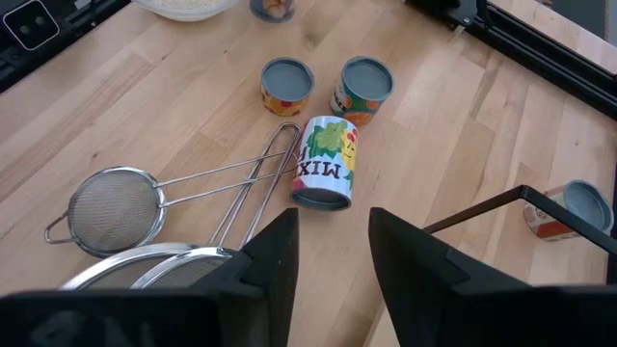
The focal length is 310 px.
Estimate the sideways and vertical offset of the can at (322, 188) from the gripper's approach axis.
0.003 metres right; 0.061 metres down
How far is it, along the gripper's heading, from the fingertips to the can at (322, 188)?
0.175 metres
